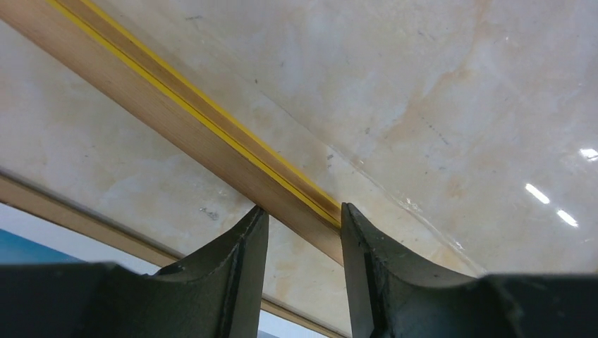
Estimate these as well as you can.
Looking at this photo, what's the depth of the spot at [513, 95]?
around 14.9 cm

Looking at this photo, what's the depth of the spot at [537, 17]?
around 13.6 cm

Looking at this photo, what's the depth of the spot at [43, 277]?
around 3.2 cm

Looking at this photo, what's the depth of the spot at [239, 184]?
around 13.3 cm

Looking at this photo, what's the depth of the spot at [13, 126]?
around 13.0 cm

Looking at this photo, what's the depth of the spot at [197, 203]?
around 15.3 cm

